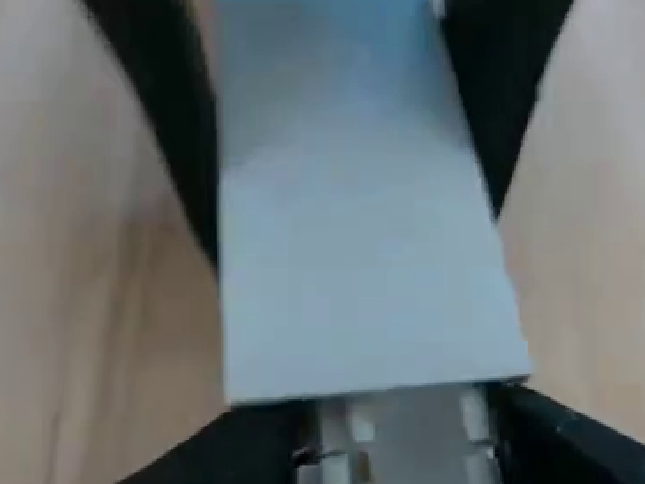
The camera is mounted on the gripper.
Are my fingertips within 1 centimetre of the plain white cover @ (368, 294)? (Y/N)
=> N
